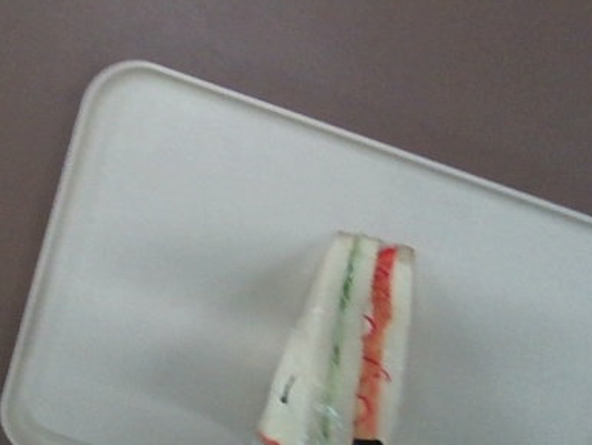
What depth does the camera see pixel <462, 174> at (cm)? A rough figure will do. roughly 35 cm
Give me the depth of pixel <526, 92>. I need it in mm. roughly 354 mm
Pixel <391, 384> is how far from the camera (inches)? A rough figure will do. roughly 13 in
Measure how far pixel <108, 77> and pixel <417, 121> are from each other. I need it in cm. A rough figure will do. roughly 18 cm
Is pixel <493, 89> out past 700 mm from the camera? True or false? false
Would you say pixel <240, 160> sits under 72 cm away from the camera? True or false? true
